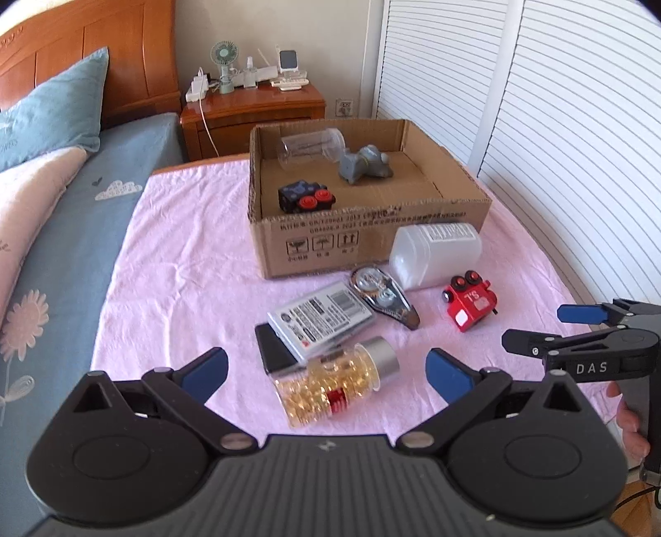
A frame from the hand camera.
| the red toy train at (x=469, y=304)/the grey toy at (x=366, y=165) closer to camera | The red toy train |
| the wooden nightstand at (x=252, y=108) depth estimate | 0.846m |
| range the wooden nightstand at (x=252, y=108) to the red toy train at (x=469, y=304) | 0.885m |
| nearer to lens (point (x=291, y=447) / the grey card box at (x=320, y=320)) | Point (x=291, y=447) |
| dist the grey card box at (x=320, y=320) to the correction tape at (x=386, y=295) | 0.073m |
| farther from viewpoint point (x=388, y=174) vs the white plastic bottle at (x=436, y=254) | Point (x=388, y=174) |
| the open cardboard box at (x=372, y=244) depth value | 0.304m |
